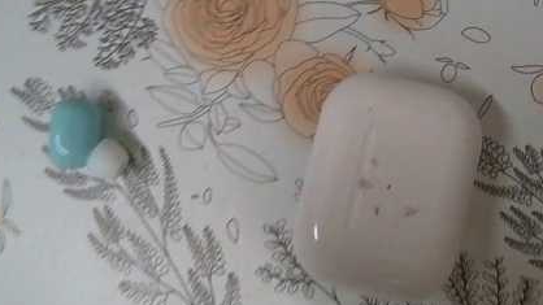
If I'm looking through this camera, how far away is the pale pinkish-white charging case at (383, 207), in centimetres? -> 13.2
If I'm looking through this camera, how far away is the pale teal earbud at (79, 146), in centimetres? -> 14.8
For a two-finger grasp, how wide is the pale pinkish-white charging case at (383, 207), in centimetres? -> 4.4
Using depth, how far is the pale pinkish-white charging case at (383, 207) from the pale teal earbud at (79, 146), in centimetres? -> 9.0
